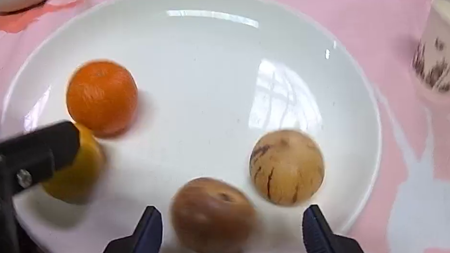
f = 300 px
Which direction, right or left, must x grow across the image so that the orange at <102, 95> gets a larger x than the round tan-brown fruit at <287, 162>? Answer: left
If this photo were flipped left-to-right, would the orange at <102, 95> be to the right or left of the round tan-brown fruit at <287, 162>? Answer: right
